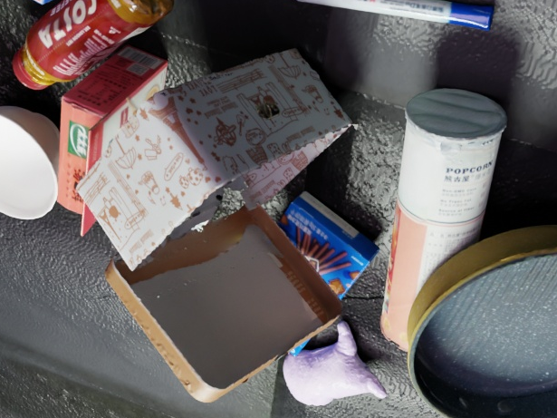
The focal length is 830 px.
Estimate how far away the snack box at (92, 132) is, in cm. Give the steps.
Opposite edges: (135, 47), (57, 201)
Real span parallel to the image plane ≈ 14.6 cm
Apparent span = sqrt((135 - 57)^2 + (201 - 47)^2) = 173 px
Distance = focal length * real span / apparent span = 830 * 14.6 / 173 = 70.0 cm
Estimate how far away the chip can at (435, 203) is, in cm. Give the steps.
Opposite edges: (437, 89), (406, 350)
Real span parallel to the image plane ≈ 20.6 cm
Apparent span = sqrt((437 - 406)^2 + (350 - 89)^2) = 263 px
Distance = focal length * real span / apparent span = 830 * 20.6 / 263 = 65.0 cm
